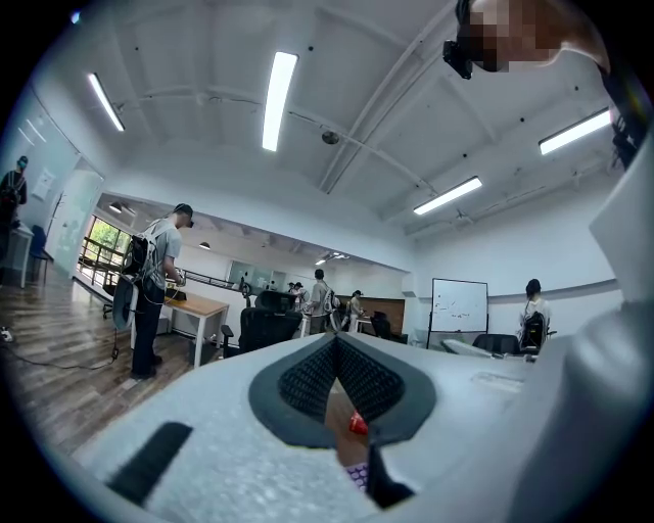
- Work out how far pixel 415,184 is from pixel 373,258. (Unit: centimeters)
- It comes to 180.3 centimeters.
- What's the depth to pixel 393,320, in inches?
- 164.2 inches from the camera.
